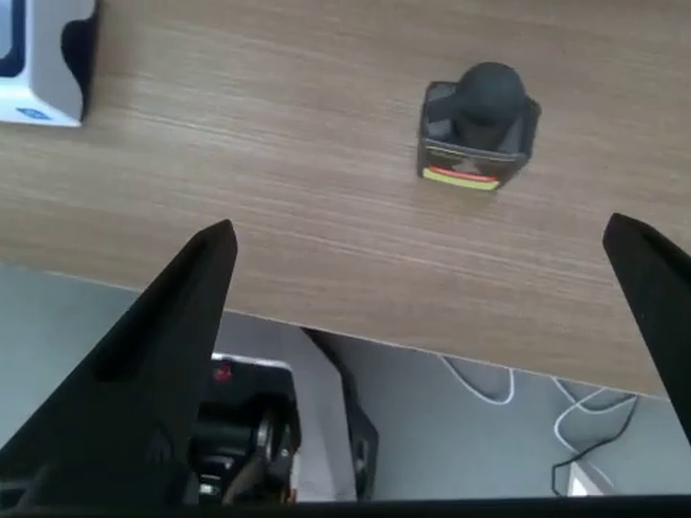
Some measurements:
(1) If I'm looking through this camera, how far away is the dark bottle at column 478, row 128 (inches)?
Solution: 9.0 in
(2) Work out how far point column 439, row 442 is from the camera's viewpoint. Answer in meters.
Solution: 1.055 m
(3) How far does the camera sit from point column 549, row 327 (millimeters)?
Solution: 338 mm
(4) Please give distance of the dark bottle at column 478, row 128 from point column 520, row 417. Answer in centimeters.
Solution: 97.3 cm
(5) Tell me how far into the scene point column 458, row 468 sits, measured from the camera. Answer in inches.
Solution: 41.3 in
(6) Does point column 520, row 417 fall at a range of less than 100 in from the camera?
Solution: yes
